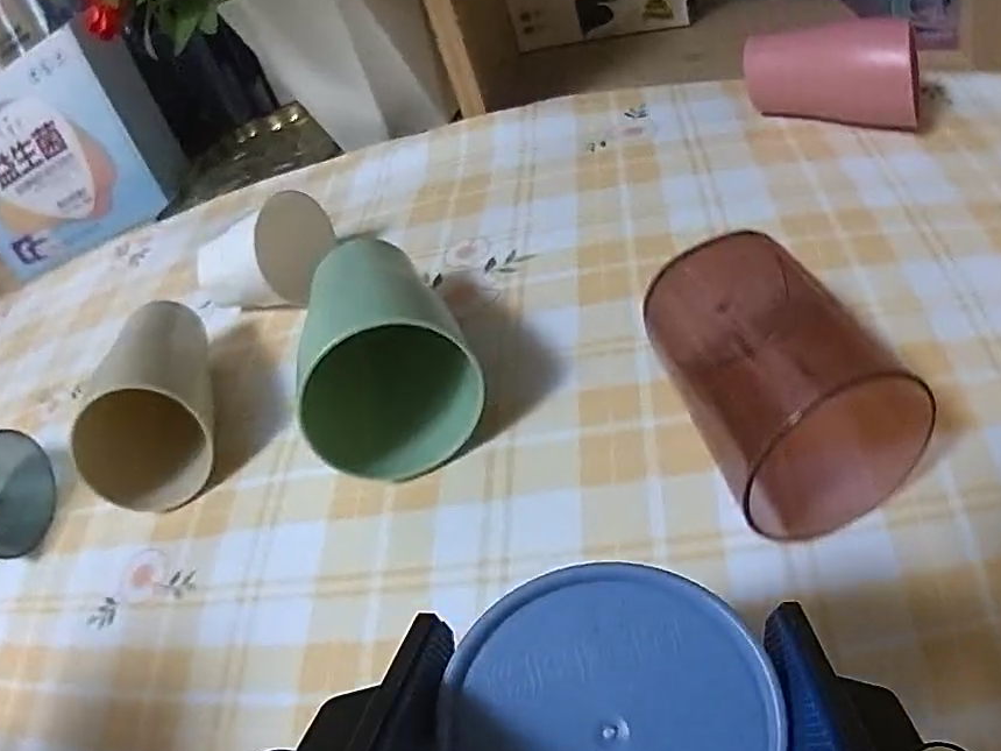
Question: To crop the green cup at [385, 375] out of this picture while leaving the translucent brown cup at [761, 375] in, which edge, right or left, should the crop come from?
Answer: Left

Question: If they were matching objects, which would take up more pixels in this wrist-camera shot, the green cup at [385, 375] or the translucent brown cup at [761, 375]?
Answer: The translucent brown cup

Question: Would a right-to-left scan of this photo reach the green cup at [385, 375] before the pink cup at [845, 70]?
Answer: No

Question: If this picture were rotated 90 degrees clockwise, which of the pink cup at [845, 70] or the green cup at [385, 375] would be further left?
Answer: The green cup

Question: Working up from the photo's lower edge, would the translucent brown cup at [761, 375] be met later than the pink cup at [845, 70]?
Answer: No

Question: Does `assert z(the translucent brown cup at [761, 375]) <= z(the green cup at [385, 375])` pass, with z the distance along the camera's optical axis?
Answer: Yes

